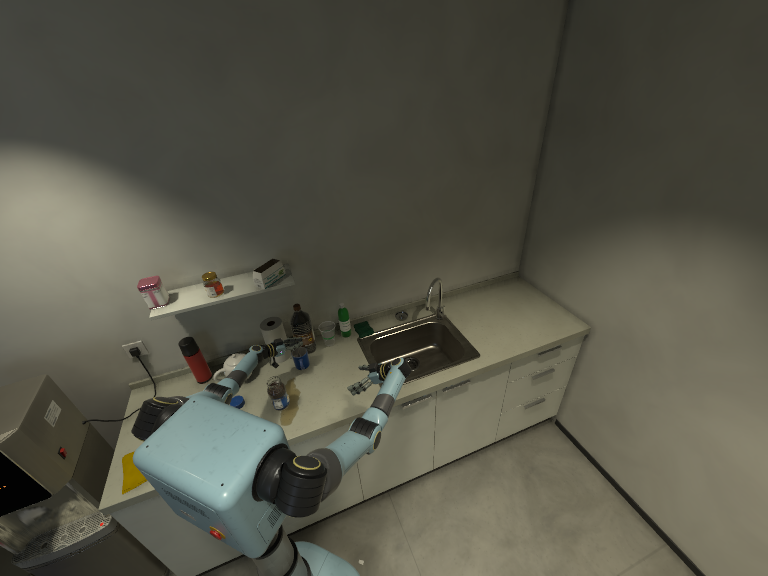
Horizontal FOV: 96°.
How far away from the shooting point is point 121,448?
1.484 m

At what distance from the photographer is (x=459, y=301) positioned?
7.253 ft

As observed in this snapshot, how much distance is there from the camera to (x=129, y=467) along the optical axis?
1.405m

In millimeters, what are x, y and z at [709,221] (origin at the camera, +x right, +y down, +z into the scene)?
(1230, -251, 1302)

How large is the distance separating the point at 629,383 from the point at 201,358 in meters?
2.192

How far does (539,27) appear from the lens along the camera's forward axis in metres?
1.603

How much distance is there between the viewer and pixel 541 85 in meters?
1.756

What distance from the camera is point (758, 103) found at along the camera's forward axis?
1.102 m

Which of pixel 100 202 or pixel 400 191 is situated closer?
pixel 100 202

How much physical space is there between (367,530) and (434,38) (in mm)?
2510

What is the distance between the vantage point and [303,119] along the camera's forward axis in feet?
4.701

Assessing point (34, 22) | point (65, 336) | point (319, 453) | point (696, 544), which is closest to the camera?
point (319, 453)

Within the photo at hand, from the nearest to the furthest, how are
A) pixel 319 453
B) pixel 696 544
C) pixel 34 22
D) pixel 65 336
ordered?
pixel 319 453, pixel 34 22, pixel 65 336, pixel 696 544

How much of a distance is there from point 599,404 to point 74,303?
271.4 centimetres

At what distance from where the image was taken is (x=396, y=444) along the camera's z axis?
1.837m

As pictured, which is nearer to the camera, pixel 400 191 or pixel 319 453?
pixel 319 453

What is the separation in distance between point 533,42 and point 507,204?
792 millimetres

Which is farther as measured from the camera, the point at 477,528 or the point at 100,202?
the point at 477,528

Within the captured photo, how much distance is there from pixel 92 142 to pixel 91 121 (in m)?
0.070

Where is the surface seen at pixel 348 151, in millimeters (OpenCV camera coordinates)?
(-161, -620, 1566)

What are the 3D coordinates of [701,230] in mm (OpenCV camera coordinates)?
(1228, -222, 1334)

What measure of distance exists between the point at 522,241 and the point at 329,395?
1.562 m

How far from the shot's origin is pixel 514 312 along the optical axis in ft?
6.848
